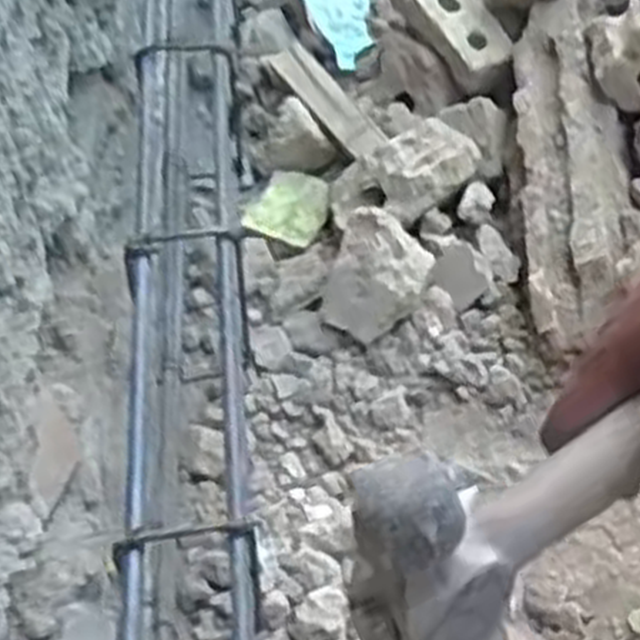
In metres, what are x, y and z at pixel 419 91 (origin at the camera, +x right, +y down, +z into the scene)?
(0.105, -0.237, 1.142)

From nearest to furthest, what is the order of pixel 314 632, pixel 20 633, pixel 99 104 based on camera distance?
pixel 20 633, pixel 314 632, pixel 99 104

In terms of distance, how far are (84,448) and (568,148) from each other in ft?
1.869

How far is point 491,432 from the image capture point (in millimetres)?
908

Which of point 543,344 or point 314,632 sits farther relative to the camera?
point 543,344

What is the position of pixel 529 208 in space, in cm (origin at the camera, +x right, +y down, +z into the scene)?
(19.3, -10.2, 99.4)

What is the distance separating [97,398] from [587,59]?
0.620 metres

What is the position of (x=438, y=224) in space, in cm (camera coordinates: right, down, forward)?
(11.3, -9.1, 103.7)

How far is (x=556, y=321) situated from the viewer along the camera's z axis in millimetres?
918

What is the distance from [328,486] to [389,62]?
1.644 feet

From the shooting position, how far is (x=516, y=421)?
91.2cm

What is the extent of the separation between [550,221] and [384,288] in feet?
0.553

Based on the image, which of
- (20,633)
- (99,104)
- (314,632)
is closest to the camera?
(20,633)

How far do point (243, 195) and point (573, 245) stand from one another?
0.341m

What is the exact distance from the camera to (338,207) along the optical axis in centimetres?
101.2

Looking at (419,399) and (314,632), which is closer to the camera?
(314,632)

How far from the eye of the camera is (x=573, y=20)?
3.656 feet

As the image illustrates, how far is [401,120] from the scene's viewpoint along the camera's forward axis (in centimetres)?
118.3

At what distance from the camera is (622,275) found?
90.0 cm

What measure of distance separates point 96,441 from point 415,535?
0.359 meters

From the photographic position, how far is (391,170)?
103.2 centimetres

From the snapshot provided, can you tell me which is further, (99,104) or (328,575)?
(99,104)

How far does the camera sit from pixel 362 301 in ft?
3.071
